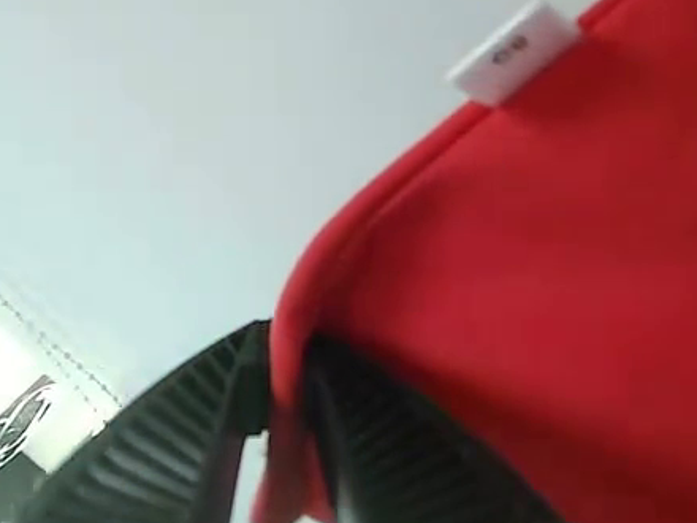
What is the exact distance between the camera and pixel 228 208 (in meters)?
0.579

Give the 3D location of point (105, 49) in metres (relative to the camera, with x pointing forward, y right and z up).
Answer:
(0.535, -0.186, 0.162)

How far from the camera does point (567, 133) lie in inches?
5.79

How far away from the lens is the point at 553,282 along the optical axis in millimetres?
149

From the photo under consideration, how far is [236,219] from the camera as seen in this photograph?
583 mm

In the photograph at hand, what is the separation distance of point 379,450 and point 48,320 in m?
0.598

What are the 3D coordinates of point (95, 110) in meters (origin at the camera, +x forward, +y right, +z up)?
(0.554, -0.200, 0.120)

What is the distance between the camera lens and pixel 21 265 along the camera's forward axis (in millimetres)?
614

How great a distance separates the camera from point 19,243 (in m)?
0.606

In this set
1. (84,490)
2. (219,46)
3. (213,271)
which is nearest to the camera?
(84,490)

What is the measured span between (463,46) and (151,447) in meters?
0.474

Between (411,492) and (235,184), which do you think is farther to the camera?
(235,184)

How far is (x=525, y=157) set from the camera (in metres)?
0.147

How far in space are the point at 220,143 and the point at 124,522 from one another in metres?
0.494

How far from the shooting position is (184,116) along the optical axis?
0.553 m

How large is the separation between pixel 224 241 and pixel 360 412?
1.611ft

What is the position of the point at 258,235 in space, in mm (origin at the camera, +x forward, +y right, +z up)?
(586, -74, 22)

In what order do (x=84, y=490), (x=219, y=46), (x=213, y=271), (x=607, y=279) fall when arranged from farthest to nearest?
(x=213, y=271) → (x=219, y=46) → (x=607, y=279) → (x=84, y=490)

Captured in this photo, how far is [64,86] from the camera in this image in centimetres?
54.8

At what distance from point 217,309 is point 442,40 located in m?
0.289

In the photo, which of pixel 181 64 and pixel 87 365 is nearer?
pixel 181 64

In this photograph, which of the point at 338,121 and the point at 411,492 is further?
the point at 338,121

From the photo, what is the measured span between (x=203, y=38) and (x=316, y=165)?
129 millimetres
